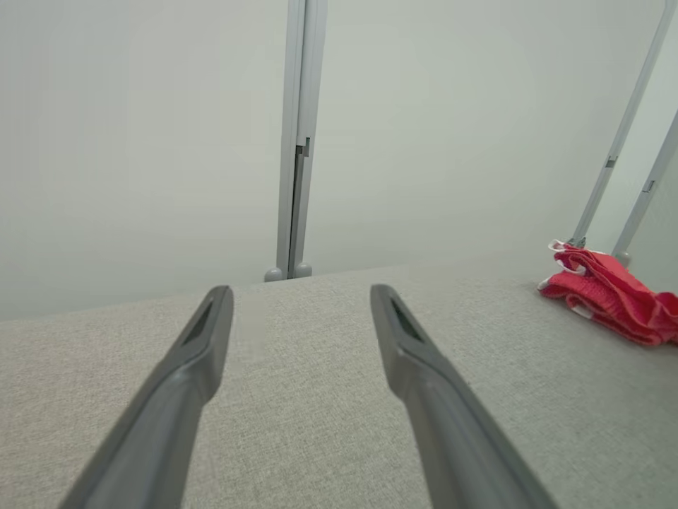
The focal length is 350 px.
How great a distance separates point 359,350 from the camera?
0.297 m

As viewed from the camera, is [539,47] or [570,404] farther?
[539,47]

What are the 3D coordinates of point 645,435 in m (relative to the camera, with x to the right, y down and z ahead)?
(0.222, 0.131, 0.252)

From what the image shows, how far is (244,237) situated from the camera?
654mm

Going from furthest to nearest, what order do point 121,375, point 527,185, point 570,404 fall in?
point 527,185
point 570,404
point 121,375

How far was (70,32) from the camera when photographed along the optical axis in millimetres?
420

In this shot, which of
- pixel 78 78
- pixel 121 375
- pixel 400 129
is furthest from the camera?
pixel 400 129

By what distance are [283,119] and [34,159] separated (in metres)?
0.379

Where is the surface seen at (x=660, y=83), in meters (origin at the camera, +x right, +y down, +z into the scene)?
(0.866, -0.462, 0.975)

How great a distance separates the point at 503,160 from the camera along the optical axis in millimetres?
904

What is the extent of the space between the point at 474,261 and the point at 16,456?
556mm

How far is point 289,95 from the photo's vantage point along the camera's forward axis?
600 mm

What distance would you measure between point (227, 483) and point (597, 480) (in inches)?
8.80

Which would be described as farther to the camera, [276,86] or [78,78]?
[276,86]

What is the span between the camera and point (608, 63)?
93.1 cm

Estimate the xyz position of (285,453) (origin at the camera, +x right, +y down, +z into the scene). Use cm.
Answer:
(-3.1, 11.9, 20.0)

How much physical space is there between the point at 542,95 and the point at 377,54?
0.476 meters

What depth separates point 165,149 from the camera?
0.529 meters

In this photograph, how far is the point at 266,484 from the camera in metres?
0.181

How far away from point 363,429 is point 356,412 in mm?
14

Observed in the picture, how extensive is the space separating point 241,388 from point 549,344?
0.956 feet

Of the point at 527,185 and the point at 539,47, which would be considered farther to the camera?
the point at 527,185

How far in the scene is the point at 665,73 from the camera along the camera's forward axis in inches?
37.74
